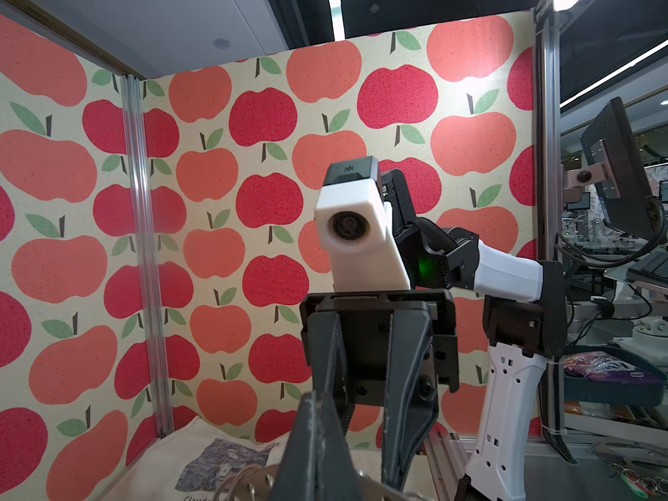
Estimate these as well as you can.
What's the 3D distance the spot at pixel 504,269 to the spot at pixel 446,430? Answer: About 536 mm, straight-line.
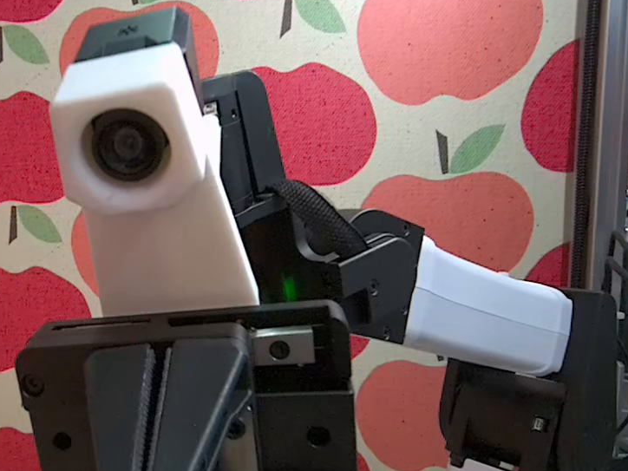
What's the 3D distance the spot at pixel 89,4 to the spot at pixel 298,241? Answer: About 522 mm, straight-line.
